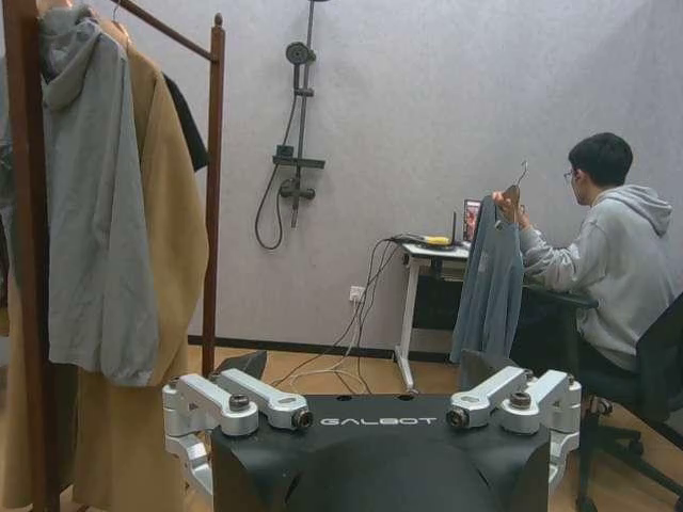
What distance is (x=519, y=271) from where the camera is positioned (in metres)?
1.282

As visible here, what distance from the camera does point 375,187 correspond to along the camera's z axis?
2365 mm

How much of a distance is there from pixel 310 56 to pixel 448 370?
6.158 ft

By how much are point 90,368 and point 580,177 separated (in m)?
1.661

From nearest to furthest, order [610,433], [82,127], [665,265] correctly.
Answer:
[82,127]
[665,265]
[610,433]

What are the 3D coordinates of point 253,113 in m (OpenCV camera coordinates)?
(-0.482, -0.800, 2.269)

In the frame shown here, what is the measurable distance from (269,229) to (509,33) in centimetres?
168.0

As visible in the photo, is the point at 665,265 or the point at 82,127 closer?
the point at 82,127

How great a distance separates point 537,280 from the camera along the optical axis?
58.53 inches

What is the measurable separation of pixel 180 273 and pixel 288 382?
1351 mm

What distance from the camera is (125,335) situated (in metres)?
0.820

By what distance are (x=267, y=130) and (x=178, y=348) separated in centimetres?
161.8

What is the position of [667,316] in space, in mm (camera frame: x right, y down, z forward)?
(973, 163, 1253)

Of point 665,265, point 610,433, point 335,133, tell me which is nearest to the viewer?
point 665,265

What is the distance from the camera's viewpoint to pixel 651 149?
2.151 metres

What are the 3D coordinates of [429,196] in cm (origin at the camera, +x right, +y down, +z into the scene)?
(48.9, -36.8, 238.6)

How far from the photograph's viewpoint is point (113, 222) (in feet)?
2.575

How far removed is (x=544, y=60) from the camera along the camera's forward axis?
2.274 metres

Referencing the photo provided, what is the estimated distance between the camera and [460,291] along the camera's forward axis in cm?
239.5

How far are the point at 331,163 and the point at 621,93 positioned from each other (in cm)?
165.7

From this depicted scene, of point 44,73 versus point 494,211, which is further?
point 494,211

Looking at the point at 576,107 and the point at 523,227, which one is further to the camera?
the point at 576,107

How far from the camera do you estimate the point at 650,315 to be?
4.573 ft
